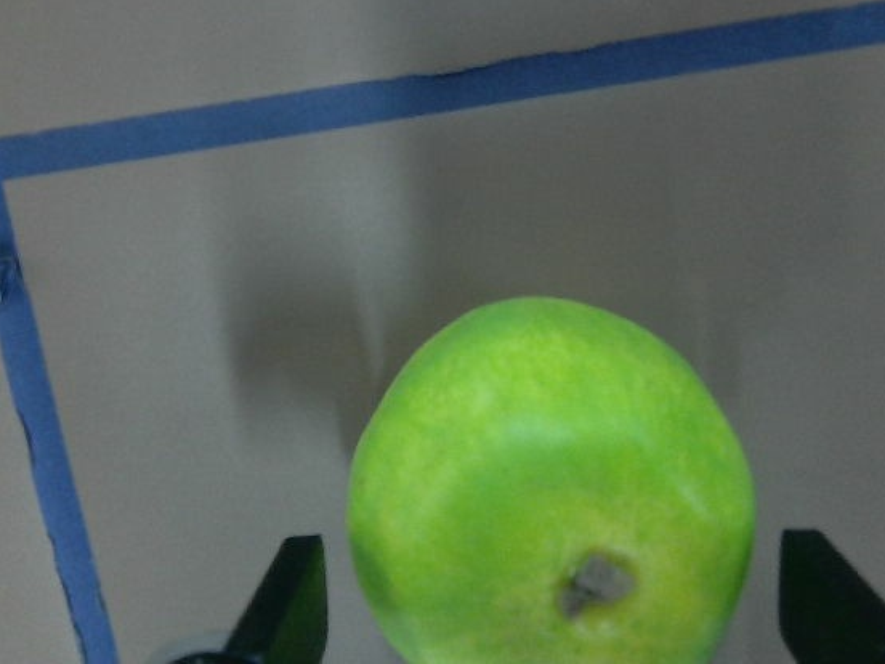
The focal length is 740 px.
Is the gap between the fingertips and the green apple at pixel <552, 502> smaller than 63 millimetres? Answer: Yes.
